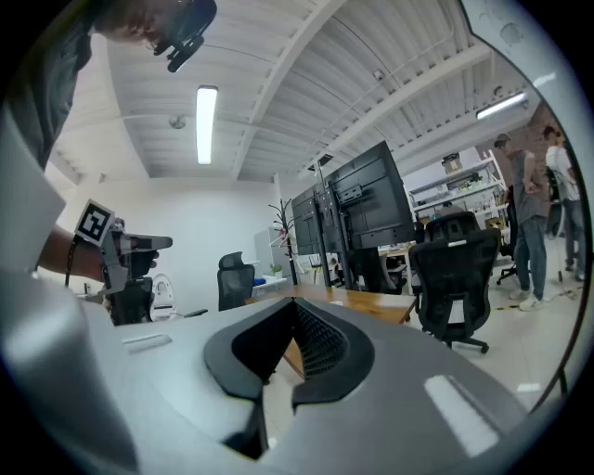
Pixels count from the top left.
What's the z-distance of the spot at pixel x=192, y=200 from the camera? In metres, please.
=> 2.039 metres
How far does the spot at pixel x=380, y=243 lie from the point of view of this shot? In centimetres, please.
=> 74.9 centimetres
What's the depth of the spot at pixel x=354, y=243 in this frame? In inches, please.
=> 35.7 inches
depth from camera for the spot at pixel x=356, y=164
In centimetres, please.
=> 86.6 centimetres
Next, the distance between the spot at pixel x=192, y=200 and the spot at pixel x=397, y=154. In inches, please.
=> 165.1 inches
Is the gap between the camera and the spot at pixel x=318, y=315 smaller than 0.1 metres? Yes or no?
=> yes
